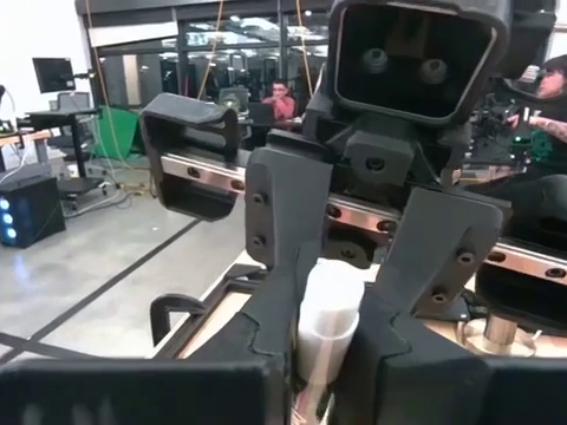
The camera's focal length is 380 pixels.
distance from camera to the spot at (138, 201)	4.32 m
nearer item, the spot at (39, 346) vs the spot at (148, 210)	The spot at (39, 346)
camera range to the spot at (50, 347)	1.93 m
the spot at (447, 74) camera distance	0.12 m
